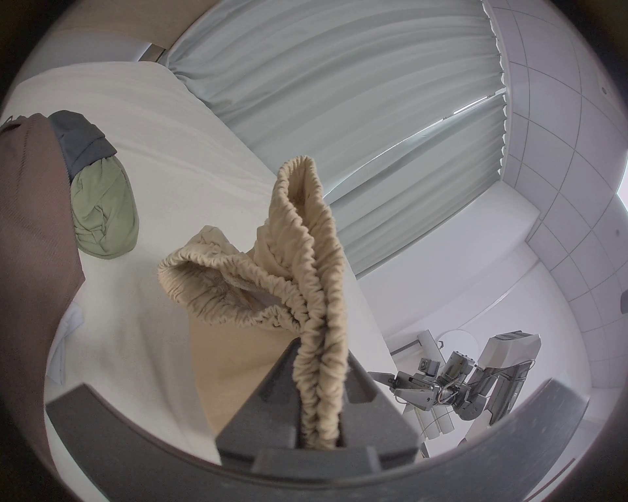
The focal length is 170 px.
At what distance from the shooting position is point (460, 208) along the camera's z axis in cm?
175.7

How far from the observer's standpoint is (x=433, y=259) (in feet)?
6.019

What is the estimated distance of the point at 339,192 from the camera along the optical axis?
131.1cm

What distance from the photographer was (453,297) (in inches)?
67.05

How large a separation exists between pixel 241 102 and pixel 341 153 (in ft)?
2.337

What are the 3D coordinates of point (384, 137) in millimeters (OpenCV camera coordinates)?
(506, -823, 1024)

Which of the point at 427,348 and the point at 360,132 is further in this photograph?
the point at 427,348

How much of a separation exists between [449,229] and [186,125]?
2.598m

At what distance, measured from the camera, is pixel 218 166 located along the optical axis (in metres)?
0.459

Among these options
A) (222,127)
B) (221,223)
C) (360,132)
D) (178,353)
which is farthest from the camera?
(360,132)

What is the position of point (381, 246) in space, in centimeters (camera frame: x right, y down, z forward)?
(79.4, -6.2, 192.0)

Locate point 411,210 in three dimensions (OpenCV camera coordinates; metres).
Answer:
(1.032, -0.437, 1.621)

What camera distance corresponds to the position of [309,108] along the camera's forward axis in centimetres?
82.2

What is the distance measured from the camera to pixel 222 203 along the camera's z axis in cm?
38.7

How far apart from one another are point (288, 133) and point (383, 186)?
0.861m

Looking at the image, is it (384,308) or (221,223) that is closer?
(221,223)

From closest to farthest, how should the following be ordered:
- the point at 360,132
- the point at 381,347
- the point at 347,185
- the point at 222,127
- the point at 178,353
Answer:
the point at 178,353
the point at 222,127
the point at 381,347
the point at 360,132
the point at 347,185

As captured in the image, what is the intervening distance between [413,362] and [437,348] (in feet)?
1.433

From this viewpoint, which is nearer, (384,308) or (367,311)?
(367,311)

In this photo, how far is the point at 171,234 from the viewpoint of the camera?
0.731 feet

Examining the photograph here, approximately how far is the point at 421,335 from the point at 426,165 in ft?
6.716

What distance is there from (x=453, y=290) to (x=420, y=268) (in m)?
0.511

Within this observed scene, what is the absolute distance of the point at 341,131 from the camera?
95.9cm
